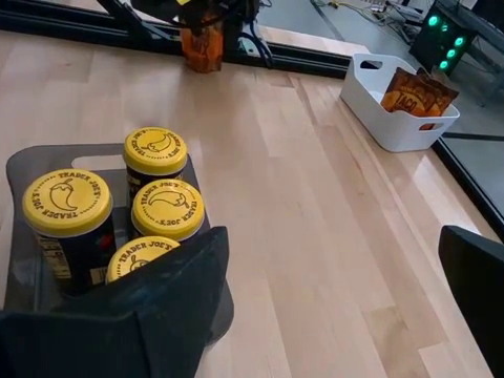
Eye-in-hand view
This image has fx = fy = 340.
Is the yellow-lidded brown jar near (66, 200) positioned left of the gripper? Return a boolean.
Answer:
true
Someone wants to drag the yellow-lidded brown jar near (66, 200) to the yellow-lidded spice jar near (148, 247). Do they drag it right or left in the picture?
Answer:
right
gripper needs to close in on the yellow-lidded spice jar near (148, 247) — up or down in the frame?
Answer:
down
